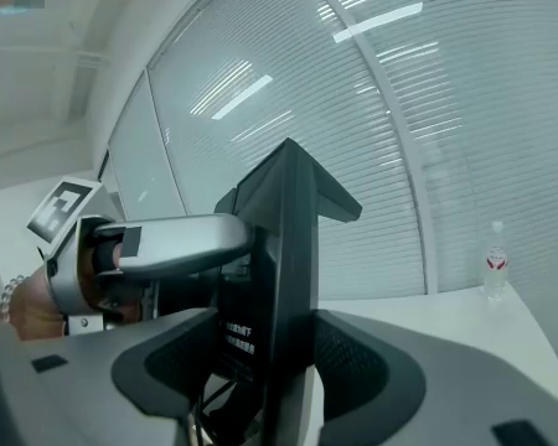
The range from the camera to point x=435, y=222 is 492 mm.
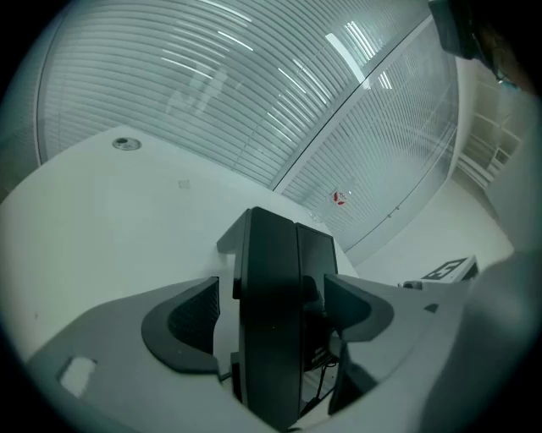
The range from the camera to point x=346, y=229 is 836 mm.
